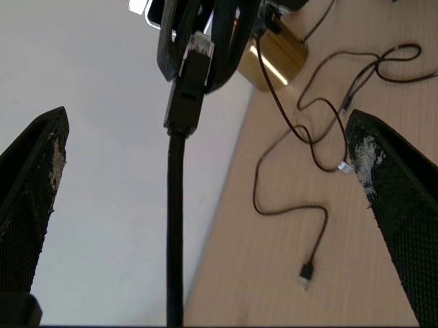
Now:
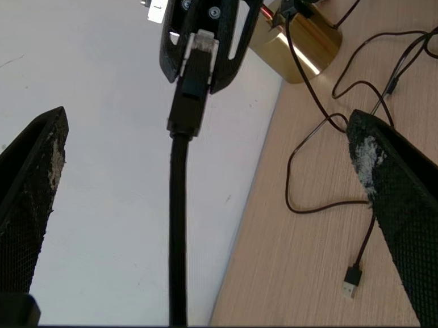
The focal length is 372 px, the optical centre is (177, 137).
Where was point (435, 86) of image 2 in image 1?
[382, 106]
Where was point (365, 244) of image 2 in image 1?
[318, 244]
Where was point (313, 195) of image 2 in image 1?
[277, 199]
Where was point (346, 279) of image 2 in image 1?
[301, 274]
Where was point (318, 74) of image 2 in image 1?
[286, 84]
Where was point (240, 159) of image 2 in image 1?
[213, 163]
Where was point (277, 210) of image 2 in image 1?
[245, 211]
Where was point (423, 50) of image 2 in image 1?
[375, 71]
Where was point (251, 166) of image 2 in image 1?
[224, 169]
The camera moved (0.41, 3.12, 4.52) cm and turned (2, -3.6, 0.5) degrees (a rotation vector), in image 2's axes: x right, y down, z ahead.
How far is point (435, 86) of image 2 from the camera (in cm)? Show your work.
In image 1: (382, 106)
Lens distortion: small
With the camera's turn undone = (382, 106) rotated by (-2, 3.6, -0.5) degrees = (413, 116)
Parallax in y = 116 - 86 = 30 px
Pixels from centre = 116 - 137 = -21 px
Depth = (focal length · move down - pixels from centre · move ahead) / parallax = (372 · 3.12 - (-21) · 4.52) / 30 = (1160.64 - (-94.92)) / 30 = 1255.56 / 30 = 41.9 cm
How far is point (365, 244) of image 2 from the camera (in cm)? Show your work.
In image 1: (318, 244)
Lens distortion: small
With the camera's turn undone = (318, 244) rotated by (-2, 3.6, -0.5) degrees = (348, 260)
Parallax in x = 348 - 365 = -17 px
Pixels from centre = 348 - 177 = 171 px
Depth = (focal length · move right - pixels from centre · move ahead) / parallax = (372 · 0.41 - 171 · 4.52) / (-17) = (152.52 - 772.92) / (-17) = -620.4 / (-17) = 36.5 cm
